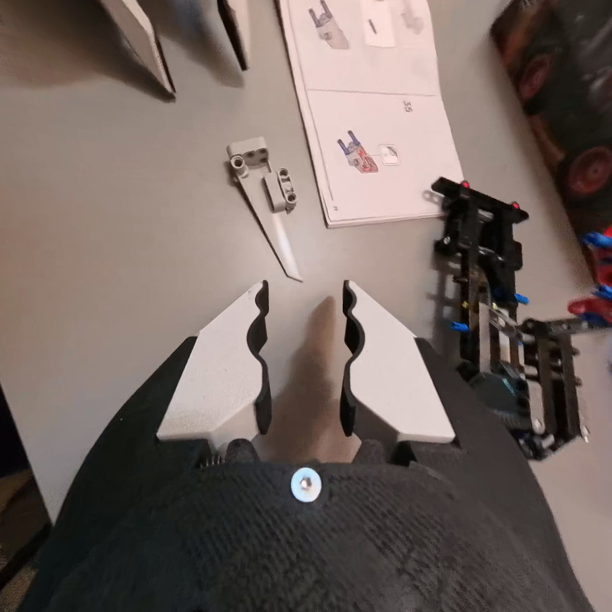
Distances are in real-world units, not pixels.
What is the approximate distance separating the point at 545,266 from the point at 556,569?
0.26 m

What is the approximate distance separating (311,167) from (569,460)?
306mm

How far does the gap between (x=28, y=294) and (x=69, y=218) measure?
0.04 meters

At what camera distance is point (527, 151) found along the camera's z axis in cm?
23.8

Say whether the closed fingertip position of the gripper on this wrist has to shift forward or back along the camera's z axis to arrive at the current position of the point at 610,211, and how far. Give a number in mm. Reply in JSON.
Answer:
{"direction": "forward", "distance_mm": 64}

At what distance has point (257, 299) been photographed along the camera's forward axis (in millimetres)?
115

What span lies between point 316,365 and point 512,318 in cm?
13.0

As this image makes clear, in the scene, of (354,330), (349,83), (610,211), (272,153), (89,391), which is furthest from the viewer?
(610,211)

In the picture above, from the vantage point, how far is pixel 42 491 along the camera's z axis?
0.12 metres

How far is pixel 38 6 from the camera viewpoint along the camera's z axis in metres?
0.14

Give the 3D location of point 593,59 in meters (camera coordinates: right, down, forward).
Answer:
(0.220, -0.189, 0.197)

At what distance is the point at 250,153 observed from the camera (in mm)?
154

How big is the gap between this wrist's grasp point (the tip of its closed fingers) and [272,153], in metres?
0.09

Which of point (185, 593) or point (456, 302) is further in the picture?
point (456, 302)

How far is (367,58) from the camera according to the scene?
0.20 metres

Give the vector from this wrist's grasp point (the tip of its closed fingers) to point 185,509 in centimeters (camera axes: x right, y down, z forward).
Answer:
(-2.2, 5.1, -10.7)

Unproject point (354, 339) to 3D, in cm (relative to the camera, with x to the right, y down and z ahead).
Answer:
(1.9, 1.3, 10.2)

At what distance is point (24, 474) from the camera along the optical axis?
0.64 meters

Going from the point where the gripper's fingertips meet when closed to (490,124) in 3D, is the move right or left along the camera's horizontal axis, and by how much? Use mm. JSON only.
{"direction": "right", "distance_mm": 164}

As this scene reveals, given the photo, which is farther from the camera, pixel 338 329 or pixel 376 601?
pixel 338 329

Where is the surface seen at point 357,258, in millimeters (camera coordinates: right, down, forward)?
(36, -33, 178)

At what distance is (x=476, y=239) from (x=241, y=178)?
6.37 inches

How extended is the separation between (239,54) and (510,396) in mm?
247

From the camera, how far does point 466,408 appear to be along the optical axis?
0.223 feet

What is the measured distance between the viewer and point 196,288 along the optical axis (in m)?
0.15

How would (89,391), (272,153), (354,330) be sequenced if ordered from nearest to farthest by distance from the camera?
(354,330)
(89,391)
(272,153)

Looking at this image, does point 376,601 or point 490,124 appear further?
point 490,124
